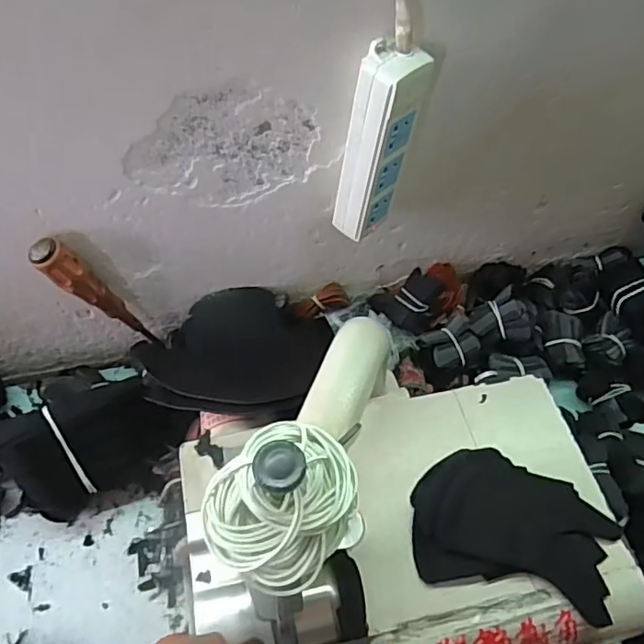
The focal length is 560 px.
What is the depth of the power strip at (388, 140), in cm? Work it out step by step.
Edges: (401, 52), (353, 241)
Physical span ≈ 16.4 cm
Span in pixels = √((401 − 353)² + (241 − 52)²) = 195 px
Depth = focal length × physical span ÷ span in pixels = 560 × 16.4 ÷ 195 = 47.1 cm
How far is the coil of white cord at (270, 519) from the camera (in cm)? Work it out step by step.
Edges: (330, 435), (230, 569)
Physical span ≈ 7.8 cm
Span in pixels = √((330 − 230)² + (569 − 435)²) = 167 px
Depth = focal length × physical span ÷ span in pixels = 560 × 7.8 ÷ 167 = 26.2 cm
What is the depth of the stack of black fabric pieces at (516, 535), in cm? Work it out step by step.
Edges: (414, 486), (620, 539)
Physical span ≈ 16.9 cm
Span in pixels = √((620 − 414)² + (539 − 486)²) = 213 px
Depth = focal length × physical span ÷ span in pixels = 560 × 16.9 ÷ 213 = 44.4 cm
